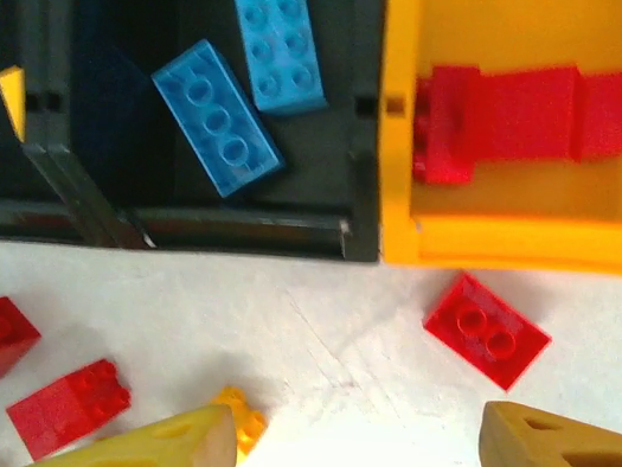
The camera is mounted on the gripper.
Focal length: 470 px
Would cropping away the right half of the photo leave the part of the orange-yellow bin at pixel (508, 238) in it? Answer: no
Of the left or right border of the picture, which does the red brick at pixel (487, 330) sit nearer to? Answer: right
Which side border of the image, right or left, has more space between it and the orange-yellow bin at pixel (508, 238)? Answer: left
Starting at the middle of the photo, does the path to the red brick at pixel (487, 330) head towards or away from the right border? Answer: towards
